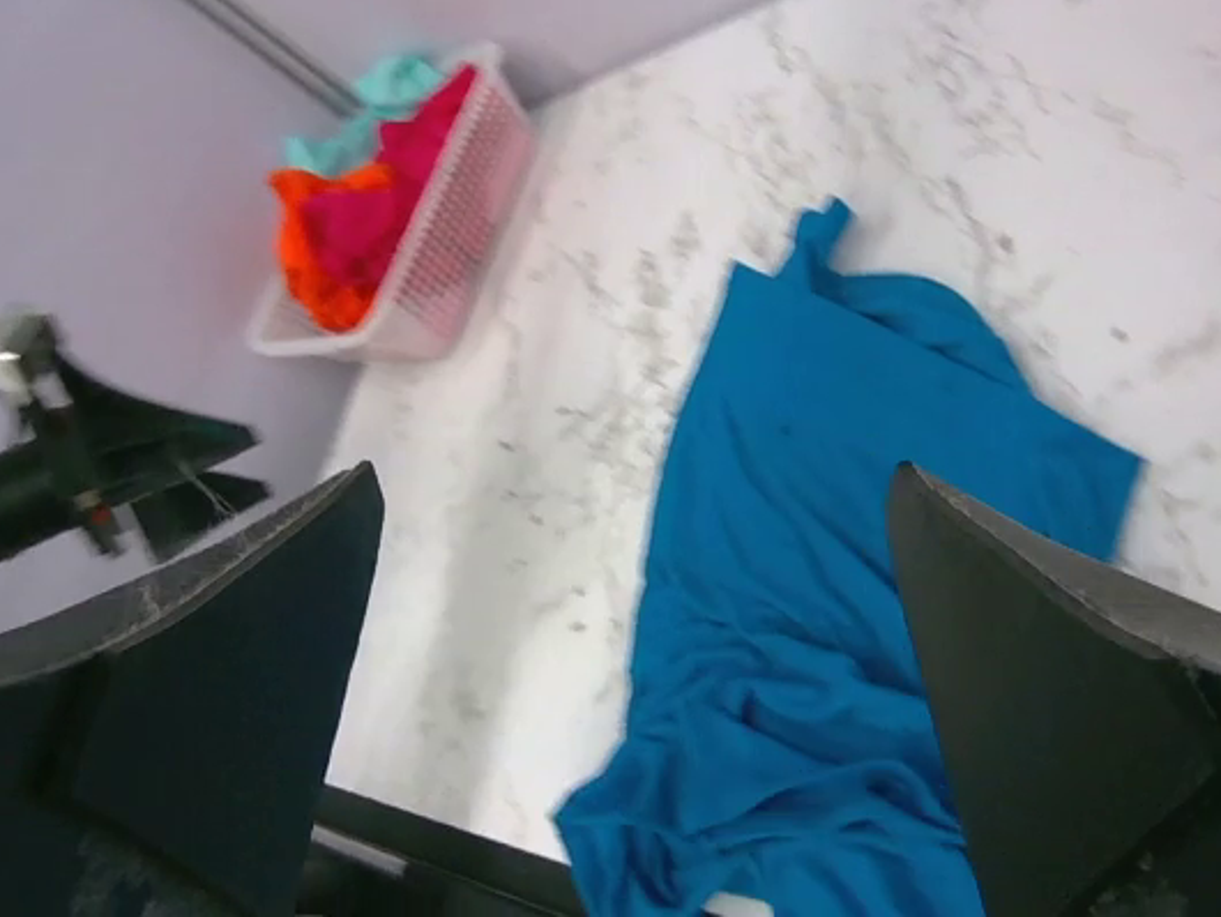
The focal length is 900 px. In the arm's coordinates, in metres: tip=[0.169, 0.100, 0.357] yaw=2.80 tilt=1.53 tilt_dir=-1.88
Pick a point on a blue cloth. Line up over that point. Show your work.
Blue cloth: at (775, 777)
Going straight down, the gripper lands at: (1181, 813)
Gap right in the image ≈ -0.170 m
Gap up in the image ≈ 0.036 m
Image right, in the arm's axes = (cos(yaw), sin(yaw)) = (cos(2.80), sin(2.80)) = (-0.942, 0.335)
Image up, in the arm's axes = (-sin(yaw), cos(yaw)) = (-0.335, -0.942)
Move = gap right * image right + gap up * image up = -0.170 * (-0.942, 0.335) + 0.036 * (-0.335, -0.942) = (0.148, -0.091) m
Target = tip + move = (0.169, 0.100) + (0.148, -0.091) = (0.317, 0.009) m
Distance to move = sqrt(0.148^2 + (-0.091)^2) = 0.174 m
Lined up already (within 0.02 m)? 0.174 >= 0.02, so no
